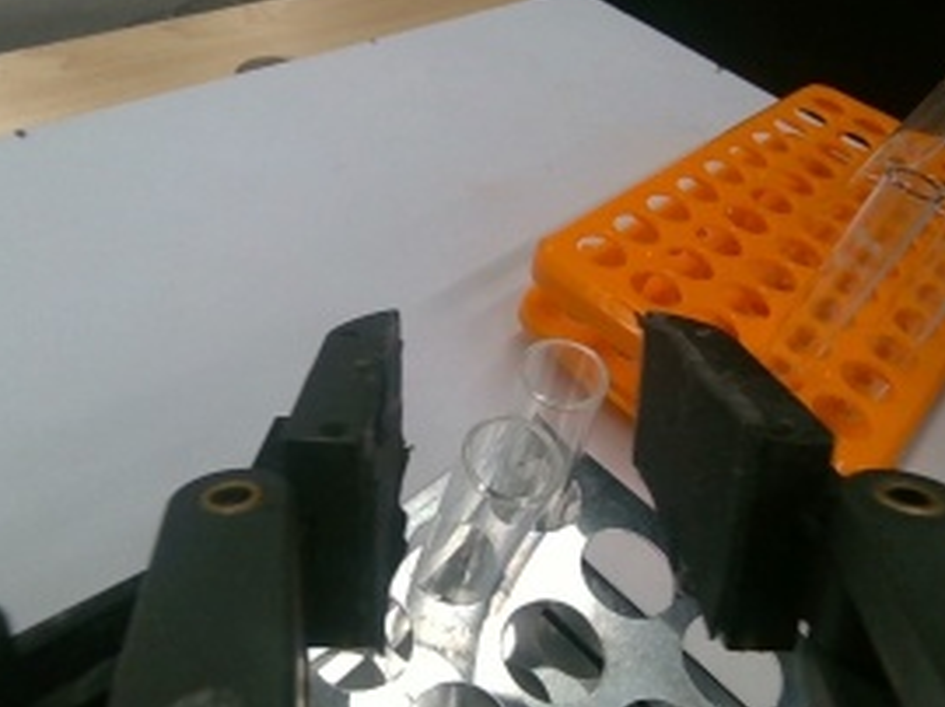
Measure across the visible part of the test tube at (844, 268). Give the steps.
Actual size ≈ 1.5 cm
Edges: (827, 256), (872, 289)
Apparent size = sqrt((872 - 827)^2 + (289 - 256)^2) = 56 px
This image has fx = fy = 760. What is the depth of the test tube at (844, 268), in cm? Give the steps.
Distance = focal length * actual size / apparent size = 760 * 1.5 / 56 = 20.4 cm
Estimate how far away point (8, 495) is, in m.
0.209
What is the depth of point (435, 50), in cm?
43.8
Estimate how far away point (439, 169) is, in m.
0.355
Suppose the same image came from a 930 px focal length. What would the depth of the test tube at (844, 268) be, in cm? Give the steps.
Distance = focal length * actual size / apparent size = 930 * 1.5 / 56 = 24.9 cm
